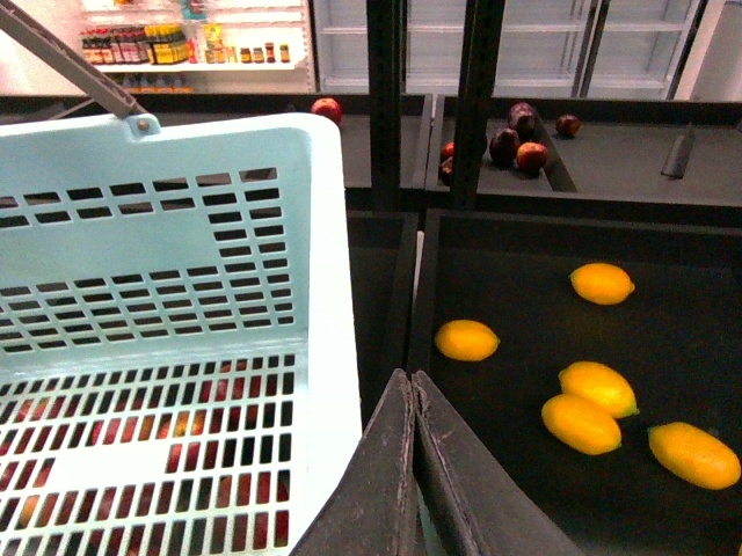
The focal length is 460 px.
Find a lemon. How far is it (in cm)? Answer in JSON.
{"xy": [602, 284], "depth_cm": 72.6}
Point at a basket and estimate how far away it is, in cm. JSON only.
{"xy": [175, 232], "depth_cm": 33.0}
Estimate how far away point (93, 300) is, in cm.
36.8
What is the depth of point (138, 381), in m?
0.383
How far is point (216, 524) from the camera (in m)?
0.299
